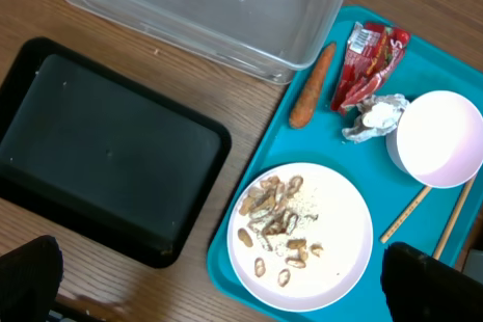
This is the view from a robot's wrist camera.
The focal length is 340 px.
To reach the teal tray located at column 428, row 72, which way would the plate located at column 322, row 282 need to slide across the image, right or left? Answer: right
Which way does the red wrapper need to move, left or right, to be horizontally centred in the photo? Answer: left
Vertically in the image, from the teal tray located at column 428, row 72 to the plate located at column 322, row 282: up or down? Answer: down
